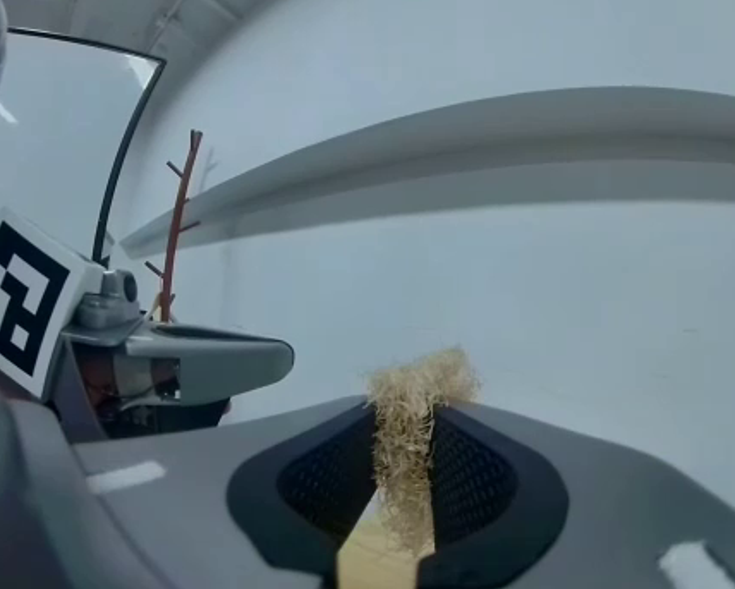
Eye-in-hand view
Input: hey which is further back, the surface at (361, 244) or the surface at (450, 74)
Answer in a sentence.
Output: That would be the surface at (361, 244).
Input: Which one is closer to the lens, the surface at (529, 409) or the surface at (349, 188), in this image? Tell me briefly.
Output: the surface at (529, 409)
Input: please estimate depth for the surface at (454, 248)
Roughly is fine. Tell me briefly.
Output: About 517 millimeters.
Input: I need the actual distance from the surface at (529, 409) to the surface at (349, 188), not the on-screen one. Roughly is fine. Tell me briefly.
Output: About 677 millimeters apart.
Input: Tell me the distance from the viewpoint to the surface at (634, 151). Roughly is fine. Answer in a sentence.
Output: It's about 302 millimeters away.
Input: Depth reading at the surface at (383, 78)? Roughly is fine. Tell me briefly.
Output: Around 456 millimeters.
